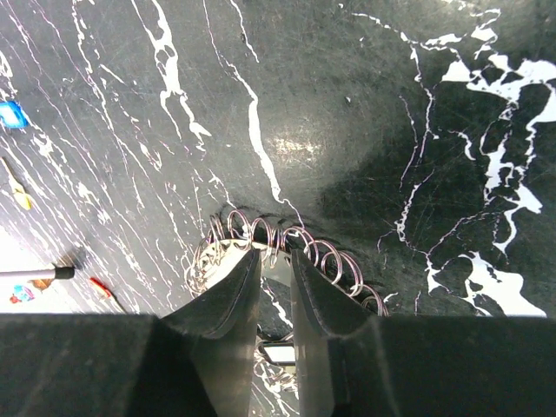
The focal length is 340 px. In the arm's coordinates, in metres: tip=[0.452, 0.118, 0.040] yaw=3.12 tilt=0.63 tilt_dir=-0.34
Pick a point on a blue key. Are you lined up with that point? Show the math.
Blue key: at (12, 116)
Where the gripper would land if lowered vertically: (302, 228)
Gap right in the picture ≈ -0.287 m
Gap up in the picture ≈ -0.009 m, after correcting for the viewing angle (in raw pixels, the point is above the landing spot)
Picture right, in the arm's axes = (cos(yaw), sin(yaw)) = (cos(3.12), sin(3.12)) = (-1.000, 0.022)
Picture up, in the arm's axes = (-sin(yaw), cos(yaw)) = (-0.022, -1.000)
Move = gap right × picture right + gap up × picture up = -0.287 × (-1.000, 0.022) + (-0.009) × (-0.022, -1.000) = (0.287, 0.003) m
New position = tip + move = (0.452, 0.118) + (0.287, 0.003) = (0.739, 0.121) m
Length of the move = √(0.287² + 0.003²) = 0.287 m
Lined up (within 0.02 m)? 0.287 ≥ 0.02, so no
